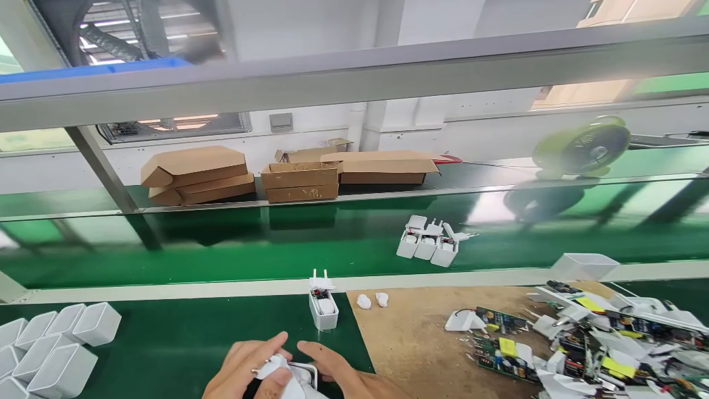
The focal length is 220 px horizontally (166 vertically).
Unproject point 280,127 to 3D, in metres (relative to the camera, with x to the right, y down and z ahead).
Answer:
(-0.651, -0.868, 1.969)

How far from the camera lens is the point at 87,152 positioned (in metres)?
0.447

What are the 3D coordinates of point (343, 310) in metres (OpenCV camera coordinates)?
(-0.018, 0.245, 0.384)

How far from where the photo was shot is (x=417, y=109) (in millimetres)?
1860

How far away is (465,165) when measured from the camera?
51.73 inches

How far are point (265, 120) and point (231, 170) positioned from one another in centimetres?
145.0

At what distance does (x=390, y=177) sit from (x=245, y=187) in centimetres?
55.7

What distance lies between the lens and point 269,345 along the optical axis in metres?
0.219

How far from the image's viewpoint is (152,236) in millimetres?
717

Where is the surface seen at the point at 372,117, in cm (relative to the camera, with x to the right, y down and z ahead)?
(11.9, -85.5, 195.7)

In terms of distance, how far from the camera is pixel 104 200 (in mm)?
852

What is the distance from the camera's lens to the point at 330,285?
35.5 cm

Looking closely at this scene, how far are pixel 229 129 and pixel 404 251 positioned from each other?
2.090 metres

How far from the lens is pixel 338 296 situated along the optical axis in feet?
1.345

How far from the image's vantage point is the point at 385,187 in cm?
99.6
